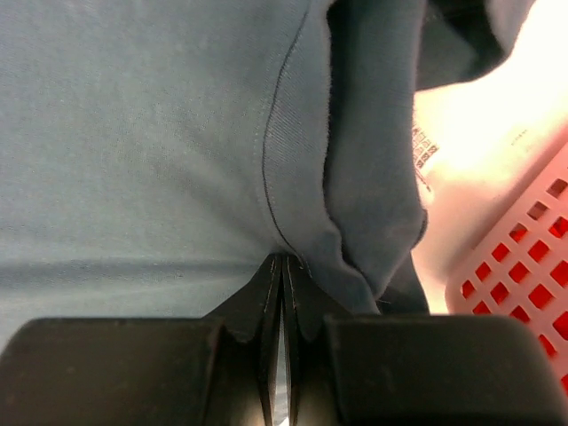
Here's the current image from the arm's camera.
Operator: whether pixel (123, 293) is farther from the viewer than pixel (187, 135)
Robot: yes
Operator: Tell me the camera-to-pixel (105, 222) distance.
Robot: 5.0in
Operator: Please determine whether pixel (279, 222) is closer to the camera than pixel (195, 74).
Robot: no
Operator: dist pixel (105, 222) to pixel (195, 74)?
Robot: 2.5in
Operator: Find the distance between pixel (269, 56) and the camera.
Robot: 4.2in
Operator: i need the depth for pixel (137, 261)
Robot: 5.4in
